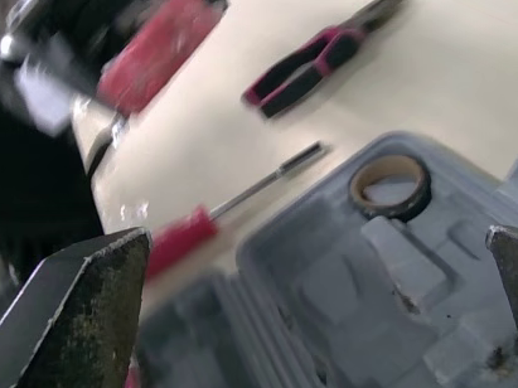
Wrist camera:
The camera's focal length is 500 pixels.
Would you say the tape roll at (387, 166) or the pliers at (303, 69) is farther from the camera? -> pliers
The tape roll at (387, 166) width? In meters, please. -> 0.042
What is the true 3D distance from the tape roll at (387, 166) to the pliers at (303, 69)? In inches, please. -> 6.0
